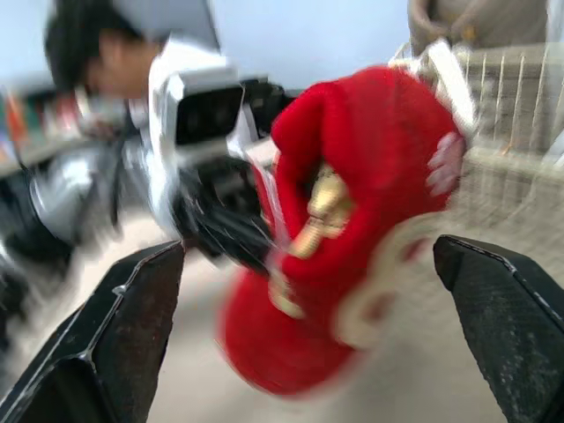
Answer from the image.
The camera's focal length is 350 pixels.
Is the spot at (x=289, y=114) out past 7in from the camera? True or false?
False.

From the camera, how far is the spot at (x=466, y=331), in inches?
Around 3.4in.

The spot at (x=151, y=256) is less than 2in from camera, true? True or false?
False.

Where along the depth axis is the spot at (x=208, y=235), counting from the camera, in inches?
About 6.9in.

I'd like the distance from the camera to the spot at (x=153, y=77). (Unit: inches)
Somewhere near 7.1in.

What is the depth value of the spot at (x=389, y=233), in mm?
103mm or so.

